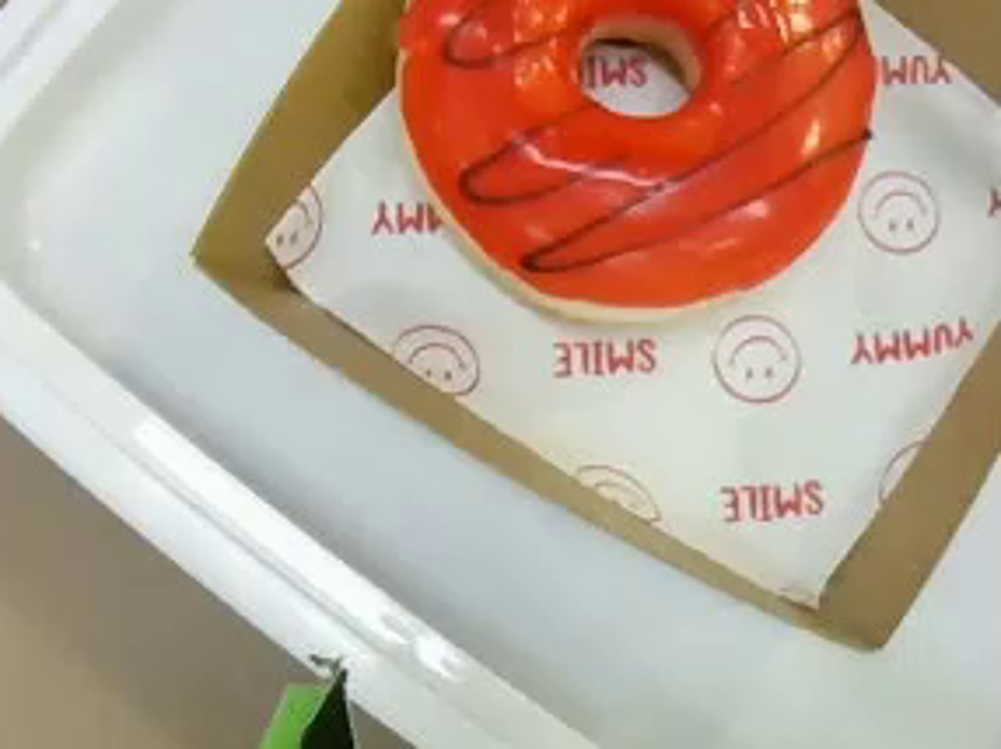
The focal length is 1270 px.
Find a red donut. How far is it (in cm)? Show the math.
Location: (614, 215)
Edge pixels: (415, 153), (856, 6)
Span in the image = sqrt((856 - 415)^2 + (153 - 6)^2) = 465 px
Physical span ≈ 8.7 cm
Distance = focal length * physical span / span in the image = 1270 * 8.7 / 465 = 23.8 cm
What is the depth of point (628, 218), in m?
0.222
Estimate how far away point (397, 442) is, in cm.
23.7
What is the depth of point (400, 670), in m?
0.215
